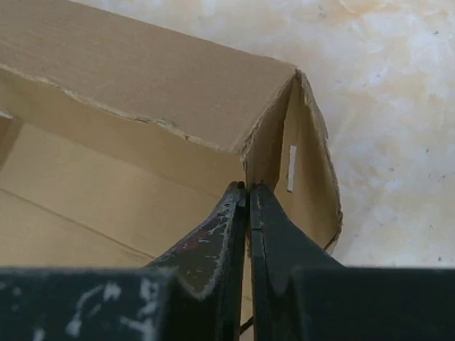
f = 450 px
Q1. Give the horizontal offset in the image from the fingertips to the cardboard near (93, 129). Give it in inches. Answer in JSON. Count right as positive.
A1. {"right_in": -4.6}

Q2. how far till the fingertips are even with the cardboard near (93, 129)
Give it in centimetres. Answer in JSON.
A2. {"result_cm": 13.6}

